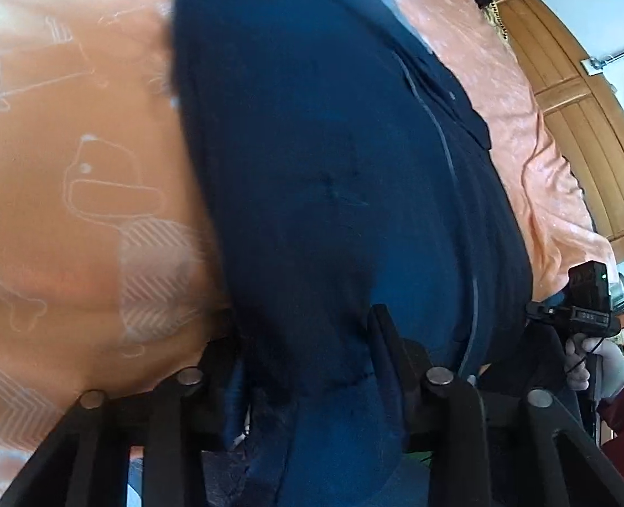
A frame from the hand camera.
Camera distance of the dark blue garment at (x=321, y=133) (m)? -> About 0.153 m.
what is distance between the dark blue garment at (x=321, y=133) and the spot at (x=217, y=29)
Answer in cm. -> About 7.2 cm.
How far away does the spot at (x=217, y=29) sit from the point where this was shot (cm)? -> About 12.9 cm.
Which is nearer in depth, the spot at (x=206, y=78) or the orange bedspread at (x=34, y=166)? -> The orange bedspread at (x=34, y=166).
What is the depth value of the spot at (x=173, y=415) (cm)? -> About 6.5 cm.
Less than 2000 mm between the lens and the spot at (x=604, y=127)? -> Yes.
